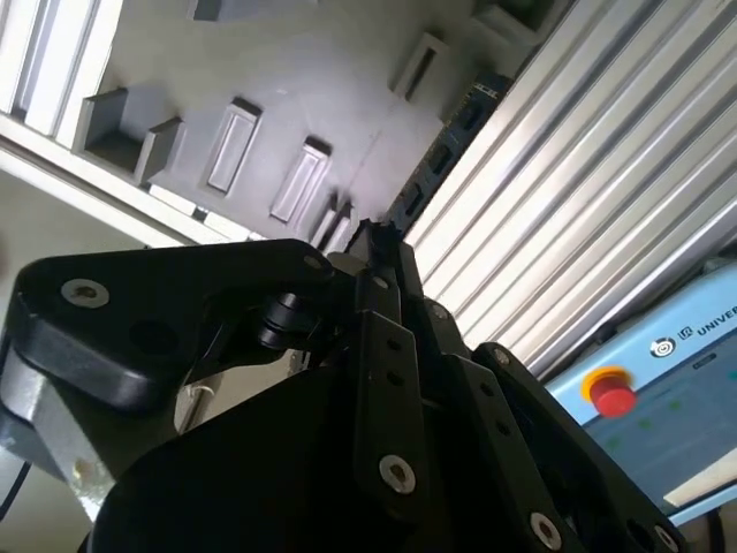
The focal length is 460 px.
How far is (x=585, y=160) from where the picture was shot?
0.294 meters

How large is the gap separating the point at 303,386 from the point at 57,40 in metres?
0.289

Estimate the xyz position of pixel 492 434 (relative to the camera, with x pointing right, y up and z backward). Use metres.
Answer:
(0.021, -0.027, -0.078)

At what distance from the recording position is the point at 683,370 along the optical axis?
0.341 meters

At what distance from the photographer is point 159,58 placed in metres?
0.258

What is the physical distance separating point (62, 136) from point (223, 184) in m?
0.106

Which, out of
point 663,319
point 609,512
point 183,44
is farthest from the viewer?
point 663,319

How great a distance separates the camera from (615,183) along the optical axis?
0.989ft

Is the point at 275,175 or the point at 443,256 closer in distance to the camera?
the point at 275,175

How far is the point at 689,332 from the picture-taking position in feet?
1.048

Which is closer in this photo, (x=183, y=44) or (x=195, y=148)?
(x=183, y=44)

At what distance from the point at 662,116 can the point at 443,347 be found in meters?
0.266

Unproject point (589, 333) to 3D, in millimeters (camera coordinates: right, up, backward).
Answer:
(176, -46, -360)

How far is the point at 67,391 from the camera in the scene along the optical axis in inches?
2.57

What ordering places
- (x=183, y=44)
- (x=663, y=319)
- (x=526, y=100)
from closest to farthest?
(x=183, y=44) < (x=526, y=100) < (x=663, y=319)

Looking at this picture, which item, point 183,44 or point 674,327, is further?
point 674,327

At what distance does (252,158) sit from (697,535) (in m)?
2.309

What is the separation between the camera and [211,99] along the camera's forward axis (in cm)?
26.8

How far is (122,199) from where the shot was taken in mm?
308

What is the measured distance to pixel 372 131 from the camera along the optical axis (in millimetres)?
278

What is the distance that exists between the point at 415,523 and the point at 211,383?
1.569ft

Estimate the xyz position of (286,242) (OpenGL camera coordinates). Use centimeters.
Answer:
(-2.0, 0.8, -11.3)
